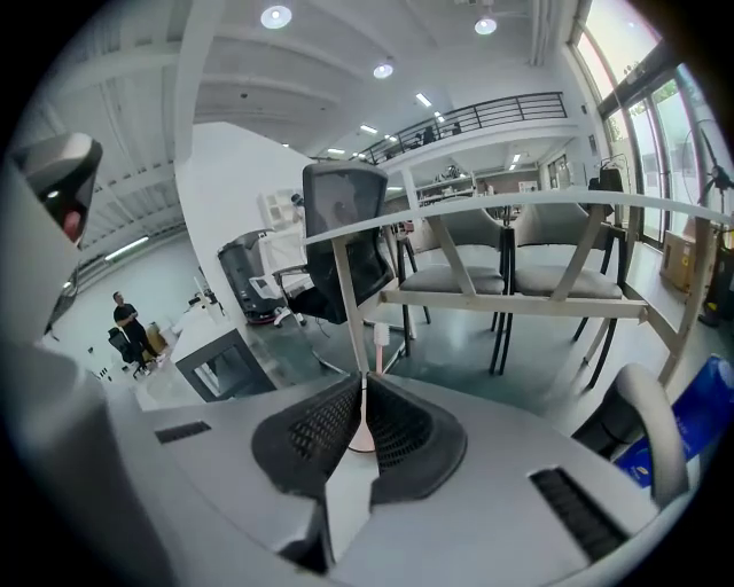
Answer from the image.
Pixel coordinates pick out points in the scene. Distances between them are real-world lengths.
For the log: distance between the point at (443, 135) and the point at (295, 167)?
Somewhere around 14.2 ft.
Distance of the point at (295, 167) from the lens?
10.2 ft.
Which is the more distant of the point at (212, 271) and the point at (395, 236)?
I think the point at (212, 271).
